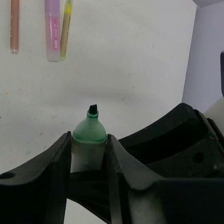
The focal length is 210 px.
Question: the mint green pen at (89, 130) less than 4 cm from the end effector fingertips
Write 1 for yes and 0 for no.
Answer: 1

